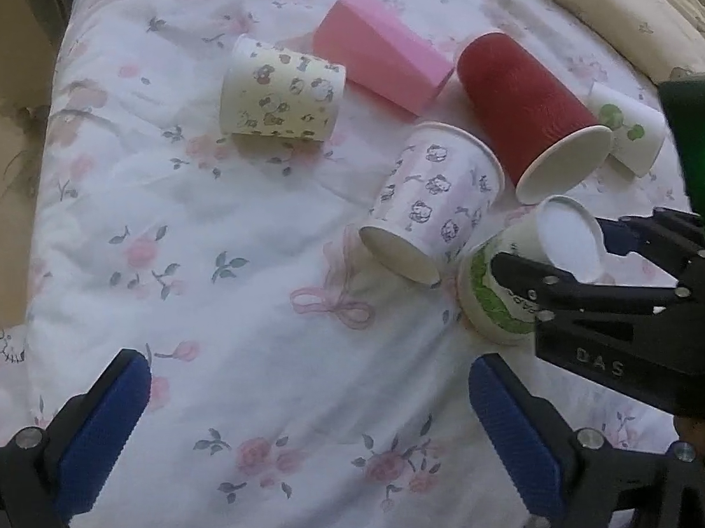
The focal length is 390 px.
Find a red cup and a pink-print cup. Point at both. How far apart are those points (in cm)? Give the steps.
Red cup: pixel (548, 142), depth ≈ 20.2 cm
Pink-print cup: pixel (445, 180), depth ≈ 19.2 cm
Offset across the image ≈ 8.1 cm
Depth offset = 20.2 - 19.2 = 1.0 cm
Straight-line distance = √(offset across the image² + depth offset²) = √(8.1² + 1.0²) = 8.2 cm
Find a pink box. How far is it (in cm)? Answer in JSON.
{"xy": [361, 33], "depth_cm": 24.6}
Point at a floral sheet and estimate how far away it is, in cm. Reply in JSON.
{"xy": [307, 466], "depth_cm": 18.0}
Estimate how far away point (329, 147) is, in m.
0.263
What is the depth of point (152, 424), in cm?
17.7
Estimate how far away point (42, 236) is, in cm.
21.3
